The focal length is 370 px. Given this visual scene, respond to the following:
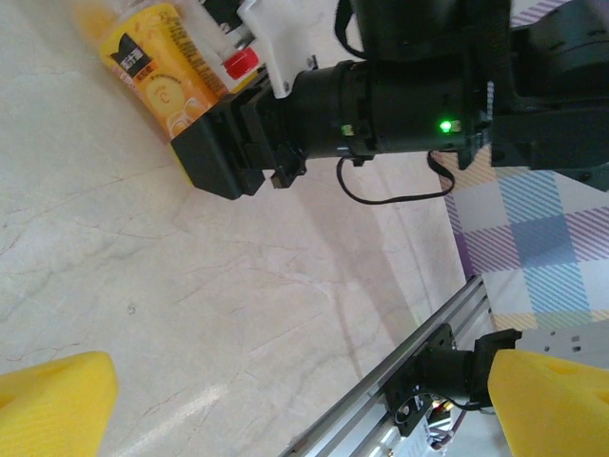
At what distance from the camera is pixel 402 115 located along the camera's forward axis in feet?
0.65

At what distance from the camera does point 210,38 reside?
1.152 ft

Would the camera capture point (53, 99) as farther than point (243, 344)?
No

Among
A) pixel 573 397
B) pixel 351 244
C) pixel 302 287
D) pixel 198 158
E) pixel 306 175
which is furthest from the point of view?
pixel 351 244

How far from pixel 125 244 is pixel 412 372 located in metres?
0.39

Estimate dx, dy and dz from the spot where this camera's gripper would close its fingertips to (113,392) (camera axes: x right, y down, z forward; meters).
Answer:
(-0.047, 0.006, 0.000)

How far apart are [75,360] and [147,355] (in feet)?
0.63

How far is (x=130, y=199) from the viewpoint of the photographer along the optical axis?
0.888 ft

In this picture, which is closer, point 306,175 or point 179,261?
point 179,261

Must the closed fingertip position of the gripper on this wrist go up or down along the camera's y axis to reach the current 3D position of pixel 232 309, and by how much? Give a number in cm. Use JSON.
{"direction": "down", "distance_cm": 3.3}

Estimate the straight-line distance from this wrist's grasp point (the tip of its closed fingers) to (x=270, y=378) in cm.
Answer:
25.8

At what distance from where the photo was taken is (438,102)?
188 mm

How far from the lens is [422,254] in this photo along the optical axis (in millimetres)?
585

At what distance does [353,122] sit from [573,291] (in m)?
0.66

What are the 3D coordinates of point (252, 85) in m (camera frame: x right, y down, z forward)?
(-0.028, -0.089, 0.228)

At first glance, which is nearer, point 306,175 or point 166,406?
point 166,406

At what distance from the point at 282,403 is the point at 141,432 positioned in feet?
0.42

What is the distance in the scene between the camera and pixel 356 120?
0.21m

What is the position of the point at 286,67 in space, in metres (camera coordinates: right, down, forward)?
(-0.007, -0.097, 0.223)

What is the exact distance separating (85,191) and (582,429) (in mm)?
275

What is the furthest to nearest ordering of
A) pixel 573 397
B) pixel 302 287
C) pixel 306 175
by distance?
1. pixel 306 175
2. pixel 302 287
3. pixel 573 397

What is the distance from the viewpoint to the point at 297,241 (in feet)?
1.27

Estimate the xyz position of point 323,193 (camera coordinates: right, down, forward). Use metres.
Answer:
(0.028, -0.042, 0.433)

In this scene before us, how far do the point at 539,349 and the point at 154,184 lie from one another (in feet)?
1.34

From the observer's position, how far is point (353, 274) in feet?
1.46

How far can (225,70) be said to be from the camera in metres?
0.36

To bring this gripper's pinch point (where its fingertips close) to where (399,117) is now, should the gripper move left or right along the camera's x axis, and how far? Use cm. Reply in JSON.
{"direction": "right", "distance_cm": 5.3}
